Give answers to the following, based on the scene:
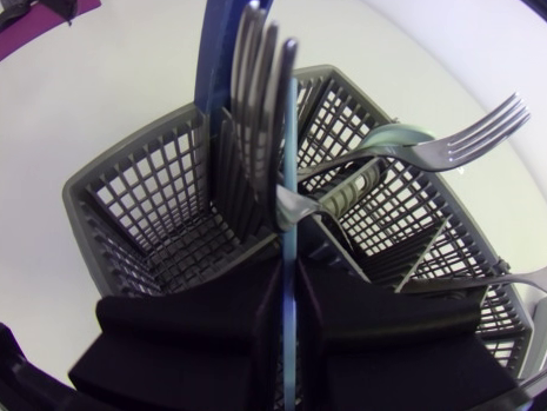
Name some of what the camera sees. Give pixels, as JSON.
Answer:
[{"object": "basket", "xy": [151, 193]}, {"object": "upright fork", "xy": [260, 87]}]

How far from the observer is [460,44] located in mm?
386

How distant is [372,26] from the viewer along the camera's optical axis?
1.399 feet

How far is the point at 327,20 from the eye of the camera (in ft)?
1.282

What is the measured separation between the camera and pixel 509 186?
333 mm

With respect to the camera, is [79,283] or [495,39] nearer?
[79,283]

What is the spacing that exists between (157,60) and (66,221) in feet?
0.693

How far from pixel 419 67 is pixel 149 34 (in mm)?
463

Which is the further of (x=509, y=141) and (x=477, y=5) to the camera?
(x=509, y=141)

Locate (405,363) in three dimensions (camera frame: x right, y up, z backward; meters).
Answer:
(0.022, -0.028, -0.037)

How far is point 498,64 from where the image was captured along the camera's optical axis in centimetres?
34.2

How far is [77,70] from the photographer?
0.784 ft

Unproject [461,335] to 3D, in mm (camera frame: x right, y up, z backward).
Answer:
(35, -26, -38)

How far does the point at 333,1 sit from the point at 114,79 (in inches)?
18.50

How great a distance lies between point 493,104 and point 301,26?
43.9 cm

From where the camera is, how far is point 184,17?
31.5 cm

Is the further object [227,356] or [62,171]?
[62,171]

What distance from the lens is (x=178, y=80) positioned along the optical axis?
0.260 m
